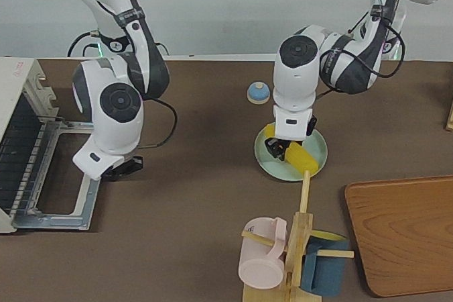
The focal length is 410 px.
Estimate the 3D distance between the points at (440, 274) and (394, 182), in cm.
22.8
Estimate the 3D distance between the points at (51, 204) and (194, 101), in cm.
44.4
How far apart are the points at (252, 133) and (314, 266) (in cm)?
48.3
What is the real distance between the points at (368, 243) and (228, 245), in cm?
30.8
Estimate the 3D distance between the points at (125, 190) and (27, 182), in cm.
21.7
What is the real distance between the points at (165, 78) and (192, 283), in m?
0.424
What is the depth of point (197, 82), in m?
1.191
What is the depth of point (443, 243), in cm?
91.5
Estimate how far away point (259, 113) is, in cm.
113.5
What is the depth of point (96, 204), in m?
0.941
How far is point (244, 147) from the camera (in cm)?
106.7
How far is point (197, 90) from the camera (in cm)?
117.3
